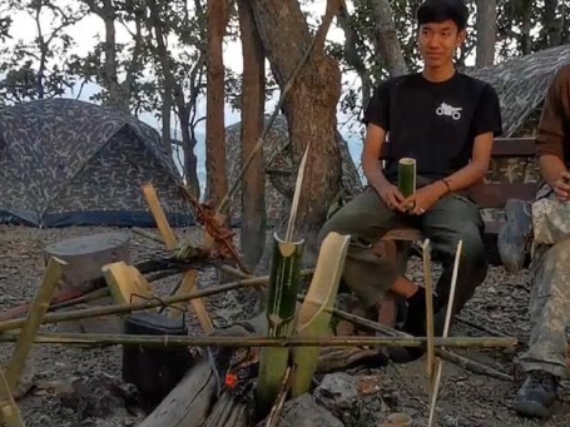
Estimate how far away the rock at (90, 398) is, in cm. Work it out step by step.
Endpoints: (59, 401), (127, 391)
Physical span: about 26.4 cm
Span in pixels = sqrt((127 - 59)^2 + (401 - 391)^2) = 69 px
Focal length: about 860 px
Distance from the camera = focal length * physical span / span in pixels = 860 * 26.4 / 69 = 329.0 cm
